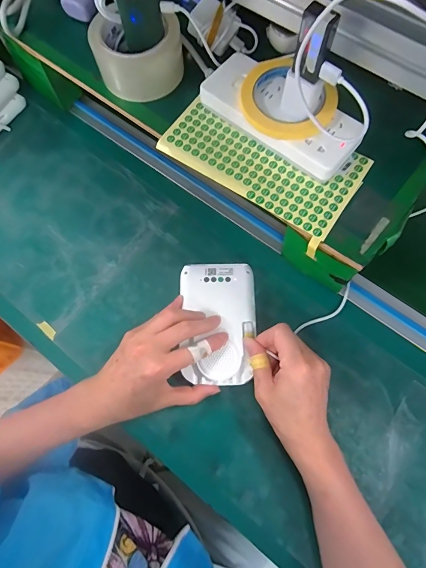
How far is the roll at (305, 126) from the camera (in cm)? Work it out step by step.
Endpoints: (239, 98), (338, 98)
Real size ≈ 11.1 cm
Apparent size = 338 - 239 = 99 px
Focal length ≈ 340 px
Depth = focal length · real size / apparent size = 340 · 11.1 / 99 = 38.1 cm
